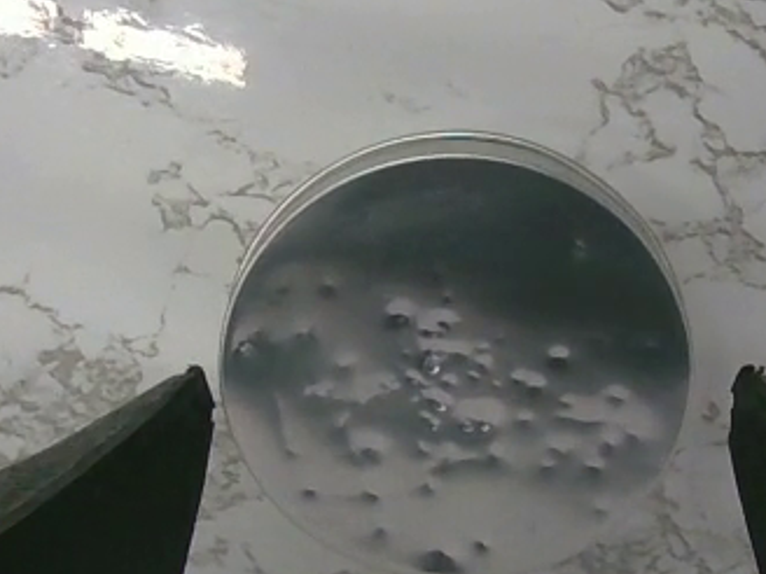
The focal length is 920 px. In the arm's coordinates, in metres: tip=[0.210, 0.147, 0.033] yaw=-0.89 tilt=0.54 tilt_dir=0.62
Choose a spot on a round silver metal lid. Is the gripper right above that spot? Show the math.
Round silver metal lid: at (454, 376)
Spot straight below the gripper: (468, 407)
Error right in the picture ≈ -0.002 m
Error up in the picture ≈ 0.008 m
Picture right, in the arm's axes = (cos(yaw), sin(yaw)) = (cos(-0.89), sin(-0.89)) = (0.629, -0.777)
Picture up, in the arm's axes = (-sin(yaw), cos(yaw)) = (0.777, 0.629)
Move = error right × picture right + error up × picture up = -0.002 × (0.629, -0.777) + 0.008 × (0.777, 0.629) = (0.005, 0.007) m
Target = tip + move = (0.210, 0.147) + (0.005, 0.007) = (0.215, 0.154) m
Length of the move = √(0.005² + 0.007²) = 0.009 m
Lined up (within 0.02 m)? 0.009 < 0.02, so yes
